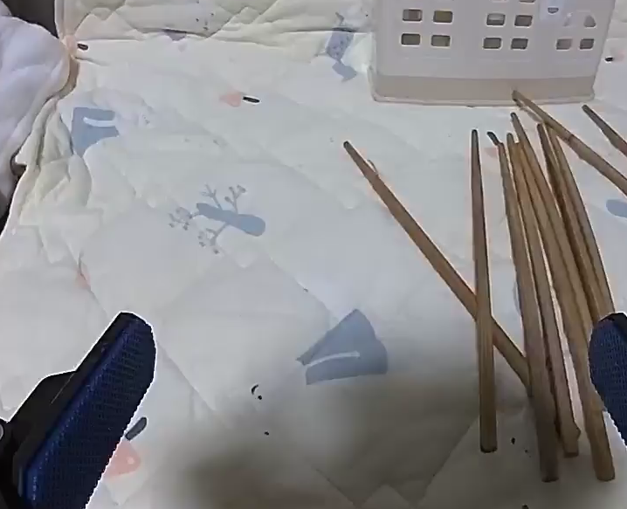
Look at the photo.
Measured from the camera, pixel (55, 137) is 36 cm away.
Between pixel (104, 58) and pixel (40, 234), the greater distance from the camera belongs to pixel (104, 58).
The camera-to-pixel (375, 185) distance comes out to 33 cm.
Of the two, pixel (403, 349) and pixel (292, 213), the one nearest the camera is pixel (403, 349).
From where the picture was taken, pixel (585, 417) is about 22 cm away.
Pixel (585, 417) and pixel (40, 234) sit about 32 cm from each other.
